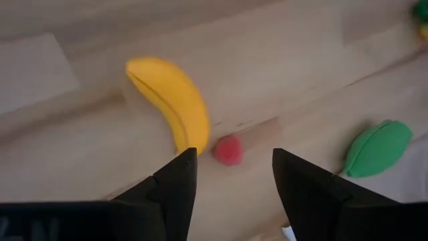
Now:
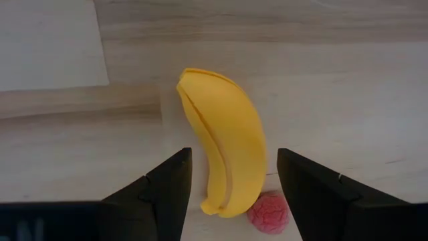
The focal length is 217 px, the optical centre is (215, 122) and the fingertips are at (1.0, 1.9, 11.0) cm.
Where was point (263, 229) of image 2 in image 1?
[227, 162]
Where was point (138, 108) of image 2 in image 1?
[107, 99]
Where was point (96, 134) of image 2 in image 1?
[83, 126]
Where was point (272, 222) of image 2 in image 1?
[231, 156]
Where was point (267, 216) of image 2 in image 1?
[226, 153]
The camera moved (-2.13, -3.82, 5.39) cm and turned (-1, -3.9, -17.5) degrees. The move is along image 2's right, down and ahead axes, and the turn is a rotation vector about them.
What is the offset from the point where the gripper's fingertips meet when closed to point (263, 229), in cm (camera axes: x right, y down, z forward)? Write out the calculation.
In image 1: (227, 162)
Lens distortion: small
Without the rotation = (227, 162) rotated by (1, 3.9, 17.5) degrees = (230, 162)
Shift in y = 162 − 229 = -67 px
Pixels from centre = 162 − 122 = 40 px
Depth = (focal length × move down − pixels from centre × move ahead) ÷ shift = (217 × (-3.82) − 40 × 5.39) ÷ (-67) = (-828.94 − 215.6) ÷ (-67) = -1044.54 ÷ (-67) = 15.6 cm
Right of the camera = (x − centre x) × depth ÷ focal length = (263 − 215) × 15.6 ÷ 217 = 3.5 cm
Down from the camera = (y − centre y) × depth ÷ focal length = (229 − 122) × 15.6 ÷ 217 = 7.7 cm
Offset = (right, down, depth) − fingertips = (3.5, 7.7, 15.6) − (1.0, 1.9, 11.0) = (2.5, 5.8, 4.6) cm
Between the fingers? no
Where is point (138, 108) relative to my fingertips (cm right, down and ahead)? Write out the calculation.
In image 1: (107, 99)
Lens distortion: small
Without the rotation = (107, 99) rotated by (1, 3.9, 17.5) degrees = (136, 68)
Shift in y = 68 − 108 = -40 px
Pixels from centre = 68 − 122 = -54 px
Depth = (focal length × move down − pixels from centre × move ahead) ÷ shift = (217 × (-3.82) − (-54) × 5.39) ÷ (-40) = (-828.94 − (-291.06)) ÷ (-40) = -537.88 ÷ (-40) = 13.4 cm
Right of the camera = (x − centre x) × depth ÷ focal length = (138 − 215) × 13.4 ÷ 217 = -4.8 cm
Down from the camera = (y − centre y) × depth ÷ focal length = (108 − 122) × 13.4 ÷ 217 = -0.9 cm
Offset = (right, down, depth) − fingertips = (-4.8, -0.9, 13.4) − (1.0, 1.9, 11.0) = (-5.8, -2.8, 2.4) cm
Between the fingers? no
